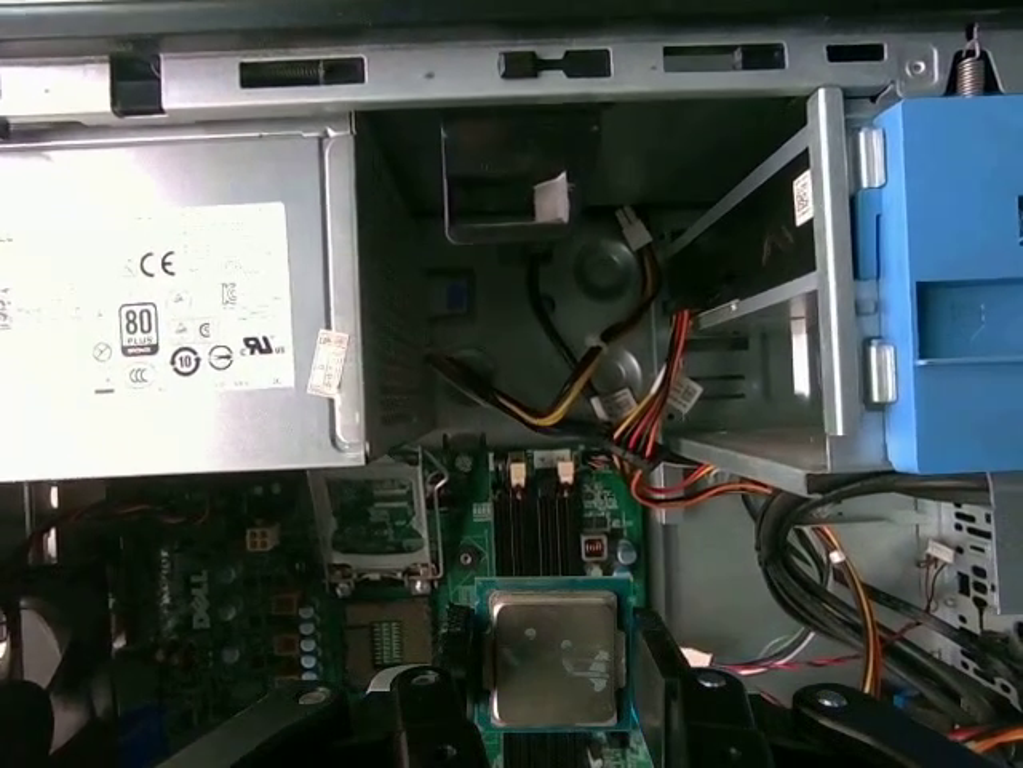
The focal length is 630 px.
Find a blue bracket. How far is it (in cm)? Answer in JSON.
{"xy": [953, 288], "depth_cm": 13.8}
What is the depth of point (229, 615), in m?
0.28
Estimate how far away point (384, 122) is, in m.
0.15
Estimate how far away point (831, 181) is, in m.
0.14
